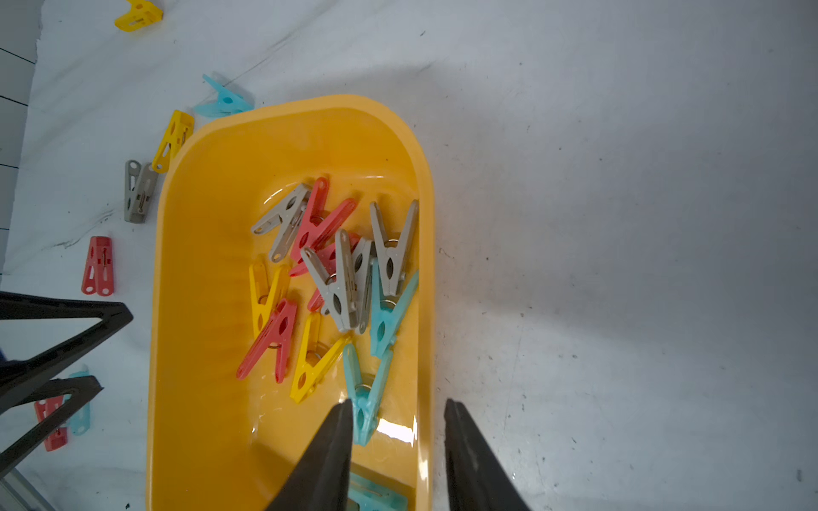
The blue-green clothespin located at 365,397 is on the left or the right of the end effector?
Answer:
Left, judging by the image.
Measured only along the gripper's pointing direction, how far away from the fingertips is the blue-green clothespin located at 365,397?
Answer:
It's 5.9 cm.
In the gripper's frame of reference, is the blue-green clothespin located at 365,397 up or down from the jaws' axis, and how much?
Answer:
Move the gripper 6.5 cm down.
